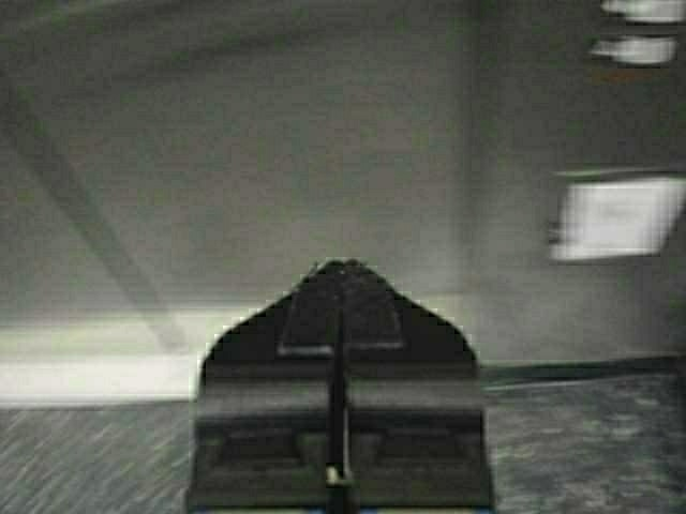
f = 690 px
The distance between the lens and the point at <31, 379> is 39.5 in.
